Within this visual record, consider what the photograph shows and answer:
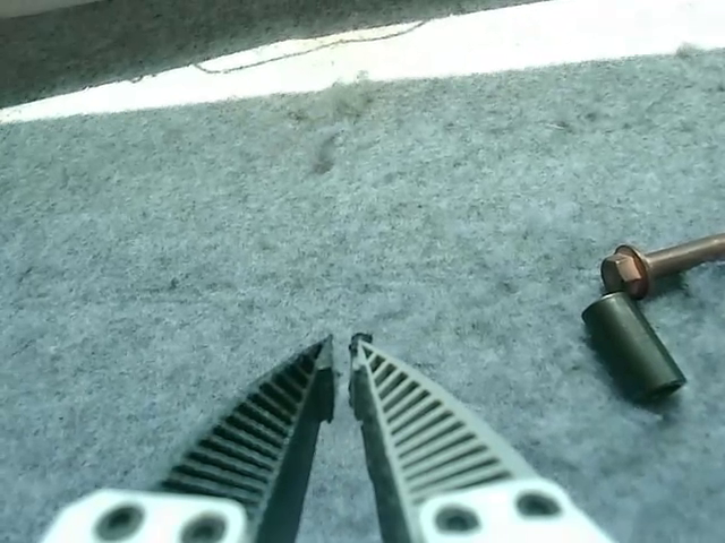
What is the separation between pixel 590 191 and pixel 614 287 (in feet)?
0.175

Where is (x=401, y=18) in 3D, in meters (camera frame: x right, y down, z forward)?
(0.025, -0.161, 0.327)

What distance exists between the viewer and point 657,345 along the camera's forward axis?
168 millimetres

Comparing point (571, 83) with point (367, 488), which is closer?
point (367, 488)

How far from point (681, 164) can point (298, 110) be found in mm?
197

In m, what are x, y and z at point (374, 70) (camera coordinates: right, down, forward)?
(0.007, -0.119, 0.303)

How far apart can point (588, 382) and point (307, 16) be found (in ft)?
0.980

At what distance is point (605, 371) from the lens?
18.1 cm

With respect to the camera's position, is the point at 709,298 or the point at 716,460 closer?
the point at 716,460

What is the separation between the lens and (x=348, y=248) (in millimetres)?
234

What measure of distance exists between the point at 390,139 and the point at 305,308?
10.4 cm

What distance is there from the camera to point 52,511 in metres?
0.195

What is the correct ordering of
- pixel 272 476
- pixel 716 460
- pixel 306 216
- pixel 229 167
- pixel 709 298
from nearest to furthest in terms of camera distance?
pixel 272 476 → pixel 716 460 → pixel 709 298 → pixel 306 216 → pixel 229 167

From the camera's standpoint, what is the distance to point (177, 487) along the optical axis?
8.2 centimetres

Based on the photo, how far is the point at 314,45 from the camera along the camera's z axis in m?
0.330

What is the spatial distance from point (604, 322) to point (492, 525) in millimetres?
127

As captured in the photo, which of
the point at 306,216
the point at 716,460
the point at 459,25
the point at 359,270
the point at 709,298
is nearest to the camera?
the point at 716,460

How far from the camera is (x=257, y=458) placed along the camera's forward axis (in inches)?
3.49

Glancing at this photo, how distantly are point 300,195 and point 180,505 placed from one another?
0.200 metres

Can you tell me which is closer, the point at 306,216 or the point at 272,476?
the point at 272,476

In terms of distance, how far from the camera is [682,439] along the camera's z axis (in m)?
0.164

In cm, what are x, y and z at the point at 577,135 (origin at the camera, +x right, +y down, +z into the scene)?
(10.2, -6.4, 24.3)

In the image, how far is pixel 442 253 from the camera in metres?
0.222
